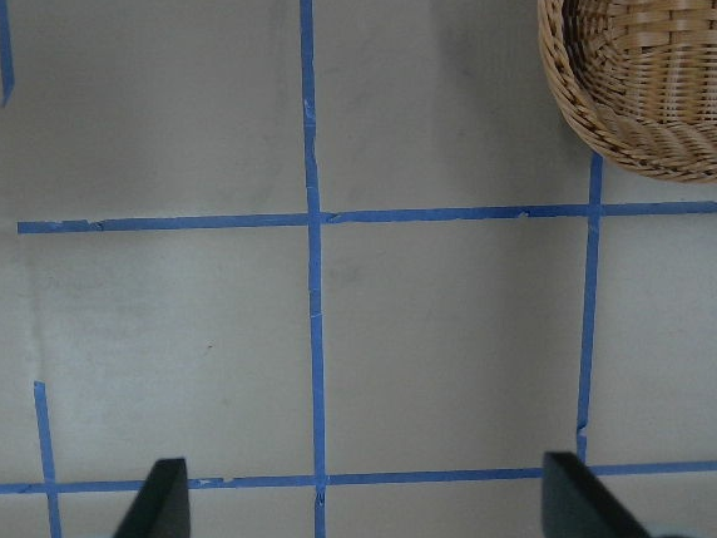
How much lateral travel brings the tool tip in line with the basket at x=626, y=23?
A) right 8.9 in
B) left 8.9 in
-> A) right 8.9 in
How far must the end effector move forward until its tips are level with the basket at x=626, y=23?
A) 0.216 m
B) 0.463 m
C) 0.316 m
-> C) 0.316 m
